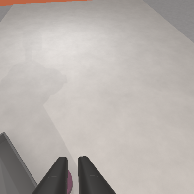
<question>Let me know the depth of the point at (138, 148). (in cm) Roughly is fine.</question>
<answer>38 cm.</answer>
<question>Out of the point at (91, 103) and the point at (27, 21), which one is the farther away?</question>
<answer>The point at (27, 21).</answer>
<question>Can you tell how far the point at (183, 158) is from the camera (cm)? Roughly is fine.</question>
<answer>38 cm.</answer>
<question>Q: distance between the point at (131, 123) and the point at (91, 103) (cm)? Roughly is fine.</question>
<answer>12 cm.</answer>
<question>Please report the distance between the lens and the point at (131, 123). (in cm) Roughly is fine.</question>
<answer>43 cm.</answer>
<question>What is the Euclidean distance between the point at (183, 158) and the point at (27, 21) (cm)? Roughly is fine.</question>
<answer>97 cm.</answer>
